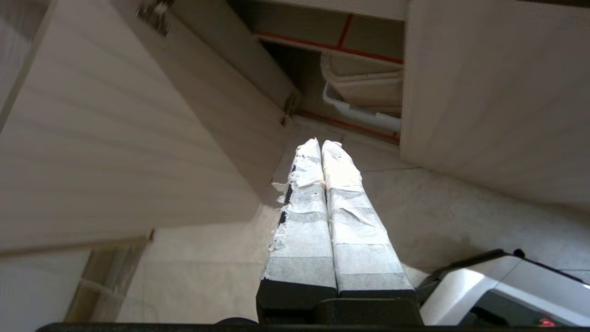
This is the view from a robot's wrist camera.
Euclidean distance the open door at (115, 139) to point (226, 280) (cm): 85
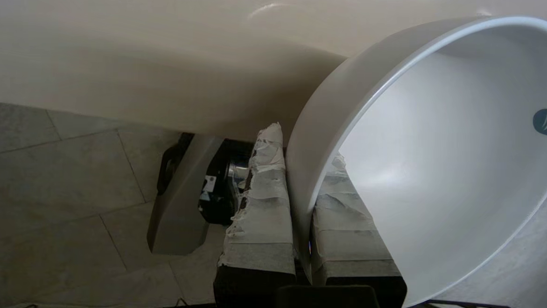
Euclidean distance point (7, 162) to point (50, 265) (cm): 48
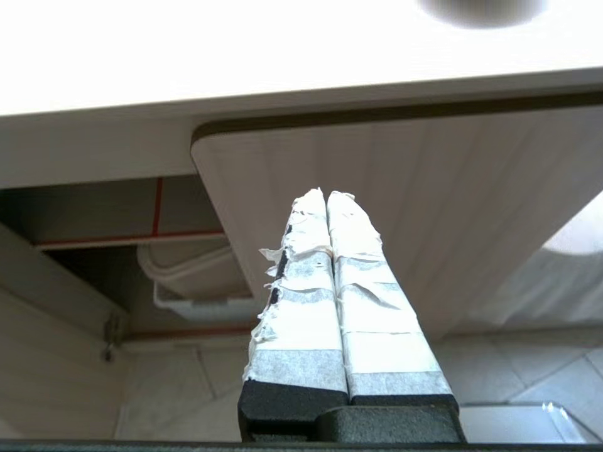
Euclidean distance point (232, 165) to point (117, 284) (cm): 82
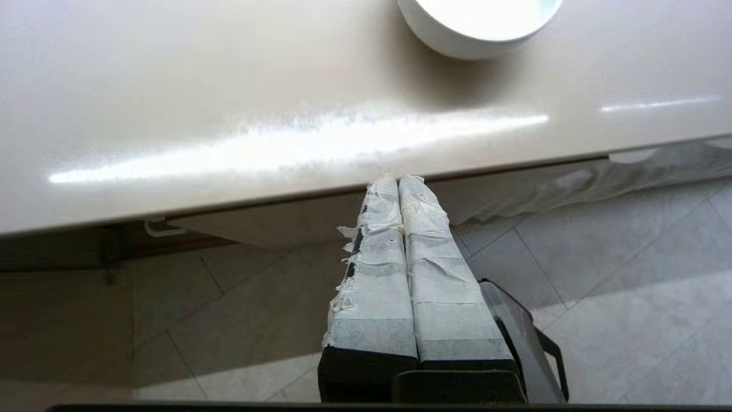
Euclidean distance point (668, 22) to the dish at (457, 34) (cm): 25
